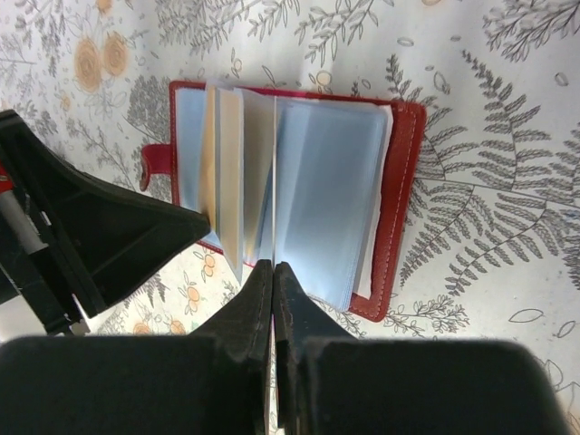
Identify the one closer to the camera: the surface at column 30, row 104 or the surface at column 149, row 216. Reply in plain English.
The surface at column 149, row 216 is nearer the lens.
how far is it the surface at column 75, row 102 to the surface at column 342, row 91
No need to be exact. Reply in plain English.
Estimated: 10 inches.
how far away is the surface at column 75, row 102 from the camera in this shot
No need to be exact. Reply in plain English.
Approximately 13 inches.
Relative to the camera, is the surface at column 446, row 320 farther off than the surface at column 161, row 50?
no
